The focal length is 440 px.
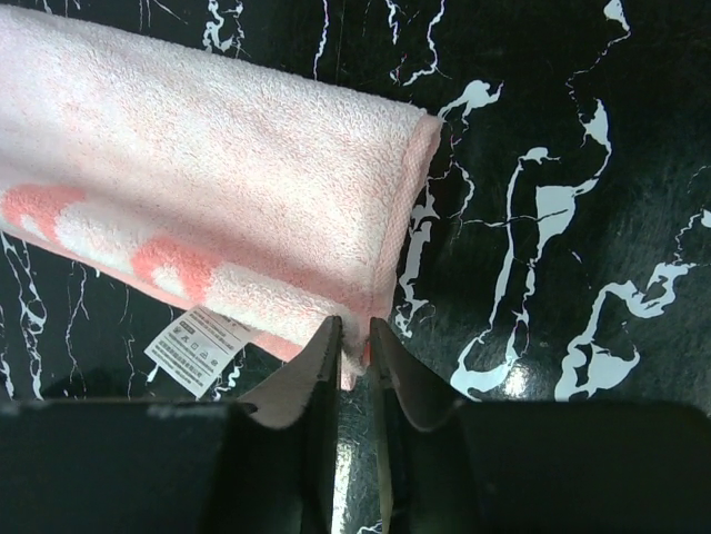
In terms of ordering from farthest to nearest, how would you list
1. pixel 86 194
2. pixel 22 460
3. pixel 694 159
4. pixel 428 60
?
pixel 86 194 → pixel 428 60 → pixel 694 159 → pixel 22 460

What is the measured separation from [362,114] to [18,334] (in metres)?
0.297

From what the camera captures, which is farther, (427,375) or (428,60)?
(428,60)

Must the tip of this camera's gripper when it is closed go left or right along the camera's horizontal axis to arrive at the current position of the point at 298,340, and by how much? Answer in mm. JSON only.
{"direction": "left", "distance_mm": 22}

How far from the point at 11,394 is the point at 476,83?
1.245 feet

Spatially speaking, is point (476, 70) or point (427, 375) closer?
point (427, 375)

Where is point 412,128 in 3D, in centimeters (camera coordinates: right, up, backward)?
(1.8, 4.9, -14.8)

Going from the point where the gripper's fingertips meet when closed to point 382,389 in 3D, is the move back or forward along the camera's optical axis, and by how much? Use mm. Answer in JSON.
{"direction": "back", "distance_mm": 62}

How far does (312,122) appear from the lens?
15.7cm

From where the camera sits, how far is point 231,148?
0.561ft

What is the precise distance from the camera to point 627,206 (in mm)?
143

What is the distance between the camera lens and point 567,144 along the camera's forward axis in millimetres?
146

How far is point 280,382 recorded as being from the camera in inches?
3.56

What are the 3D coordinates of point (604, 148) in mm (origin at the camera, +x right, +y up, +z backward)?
(81, 41, -142)

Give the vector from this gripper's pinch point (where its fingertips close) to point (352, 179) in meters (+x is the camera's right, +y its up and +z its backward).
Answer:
(-0.001, 0.052, -0.005)

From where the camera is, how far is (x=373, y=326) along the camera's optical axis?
0.441 ft

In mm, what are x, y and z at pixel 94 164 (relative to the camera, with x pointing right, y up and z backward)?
(-126, 51, -204)

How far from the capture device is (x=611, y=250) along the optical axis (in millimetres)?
148

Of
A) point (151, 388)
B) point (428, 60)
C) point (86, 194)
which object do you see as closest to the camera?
point (428, 60)

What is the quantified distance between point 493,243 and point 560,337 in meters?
0.043

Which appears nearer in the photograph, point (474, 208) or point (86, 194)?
point (474, 208)

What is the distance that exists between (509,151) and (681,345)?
0.088m

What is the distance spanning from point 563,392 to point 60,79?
25.2cm

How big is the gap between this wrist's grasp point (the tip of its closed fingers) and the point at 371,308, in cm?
1.5

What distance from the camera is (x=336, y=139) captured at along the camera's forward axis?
0.508 ft

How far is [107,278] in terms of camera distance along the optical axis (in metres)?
0.250

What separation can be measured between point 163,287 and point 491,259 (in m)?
0.131
